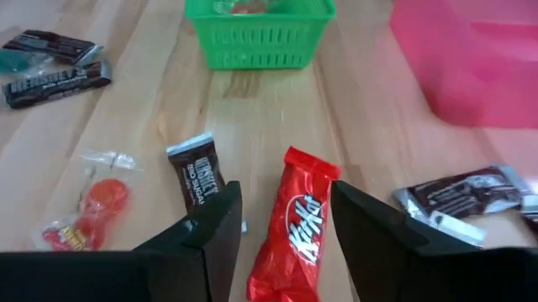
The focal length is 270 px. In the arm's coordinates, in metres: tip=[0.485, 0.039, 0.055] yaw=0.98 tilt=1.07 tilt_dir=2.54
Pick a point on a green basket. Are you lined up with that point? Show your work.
Green basket: at (261, 34)
Going straight down, the gripper lands at: (285, 236)
Gap right in the image ≈ -0.015 m
Gap up in the image ≈ 0.146 m
Image right, in the arm's axes = (cos(yaw), sin(yaw)) = (cos(0.98), sin(0.98)) = (0.557, 0.830)
Image up, in the arm's axes = (-sin(yaw), cos(yaw)) = (-0.830, 0.557)
Move = gap right * image right + gap up * image up = -0.015 * (0.557, 0.830) + 0.146 * (-0.830, 0.557) = (-0.130, 0.069) m
New position = tip + move = (0.485, 0.039) + (-0.130, 0.069) = (0.355, 0.108) m
Distance to move = sqrt((-0.130)^2 + 0.069^2) = 0.147 m
Lined up (within 0.02 m)? 0.147 >= 0.02, so no
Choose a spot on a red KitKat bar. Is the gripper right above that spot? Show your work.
Red KitKat bar: at (296, 226)
Going straight down, the gripper lands at: (285, 236)
Gap right in the image ≈ 0.006 m
Gap up in the image ≈ 0.005 m
Image right, in the arm's axes = (cos(yaw), sin(yaw)) = (cos(0.98), sin(0.98)) = (0.557, 0.830)
Image up, in the arm's axes = (-sin(yaw), cos(yaw)) = (-0.830, 0.557)
Move = gap right * image right + gap up * image up = 0.006 * (0.557, 0.830) + 0.005 * (-0.830, 0.557) = (-0.001, 0.008) m
New position = tip + move = (0.485, 0.039) + (-0.001, 0.008) = (0.484, 0.047) m
Distance to move = sqrt((-0.001)^2 + 0.008^2) = 0.008 m
Lined up (within 0.02 m)? 0.008 < 0.02, so yes
